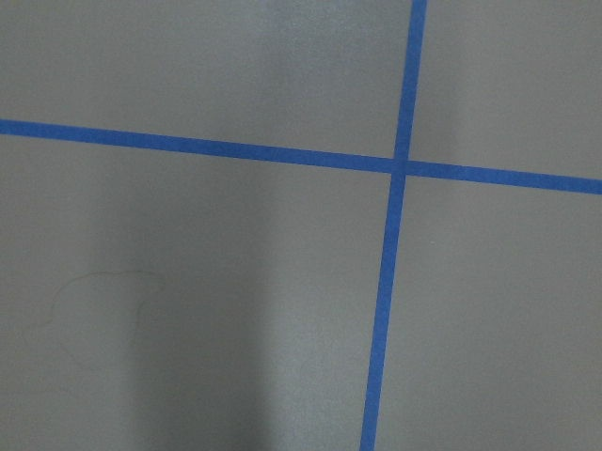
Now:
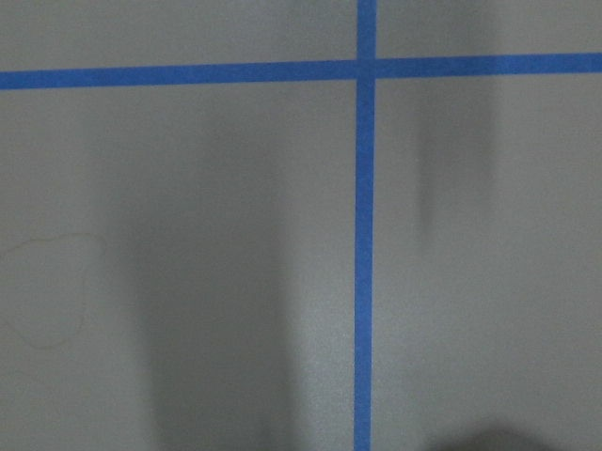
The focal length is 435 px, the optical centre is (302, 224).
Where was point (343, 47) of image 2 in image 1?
[382, 147]
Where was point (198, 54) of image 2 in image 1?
[267, 138]
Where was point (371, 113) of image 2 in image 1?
[399, 201]
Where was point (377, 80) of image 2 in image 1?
[407, 176]
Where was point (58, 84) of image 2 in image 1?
[146, 146]
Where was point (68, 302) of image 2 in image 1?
[121, 329]
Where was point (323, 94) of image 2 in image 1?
[363, 182]
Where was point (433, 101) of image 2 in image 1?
[449, 197]
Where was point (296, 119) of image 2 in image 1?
[340, 199]
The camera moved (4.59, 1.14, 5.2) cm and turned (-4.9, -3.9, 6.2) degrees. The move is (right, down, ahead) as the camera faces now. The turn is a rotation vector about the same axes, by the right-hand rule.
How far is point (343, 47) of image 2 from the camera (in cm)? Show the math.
In image 1: (382, 147)
Lens distortion: small
Corrected for the turn = (382, 147) rotated by (4.9, 3.9, -6.2) degrees = (404, 96)
Shift in x = 404 - 343 = 61 px
Pixels from centre = 404 - 302 = 102 px
Depth = (focal length * move right - pixels from centre * move ahead) / shift = (435 * 4.59 - 102 * 5.2) / 61 = (1996.65 - 530.4) / 61 = 1466.25 / 61 = 24.0 cm
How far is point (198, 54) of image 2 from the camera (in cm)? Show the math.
In image 1: (267, 138)
Lens distortion: small
Corrected for the turn = (267, 138) rotated by (4.9, 3.9, -6.2) degrees = (285, 102)
Shift in x = 285 - 198 = 87 px
Pixels from centre = 285 - 302 = -17 px
Depth = (focal length * move right - pixels from centre * move ahead) / shift = (435 * 4.59 - (-17) * 5.2) / 87 = (1996.65 - (-88.4)) / 87 = 2085.05 / 87 = 24.0 cm
